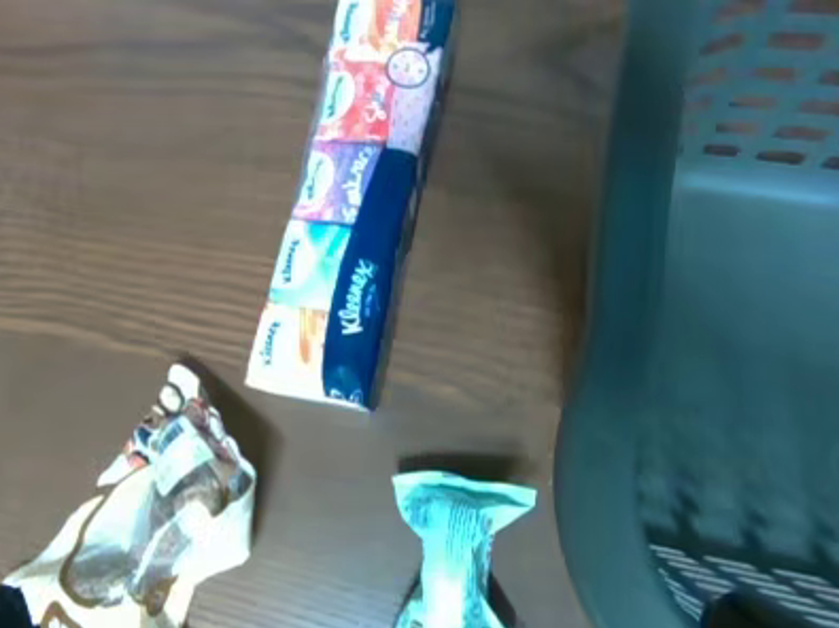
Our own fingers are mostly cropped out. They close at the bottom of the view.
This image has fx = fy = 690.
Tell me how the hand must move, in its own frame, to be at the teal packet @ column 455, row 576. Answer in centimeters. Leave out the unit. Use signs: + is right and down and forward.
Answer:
(5.1, 19.5, 22.8)
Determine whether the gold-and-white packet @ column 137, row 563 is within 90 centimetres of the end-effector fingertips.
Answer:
yes
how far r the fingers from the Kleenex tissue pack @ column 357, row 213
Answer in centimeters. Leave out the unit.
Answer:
34.9
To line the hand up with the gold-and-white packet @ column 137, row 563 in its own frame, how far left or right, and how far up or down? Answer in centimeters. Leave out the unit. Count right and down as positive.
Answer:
(-14.5, 22.7)
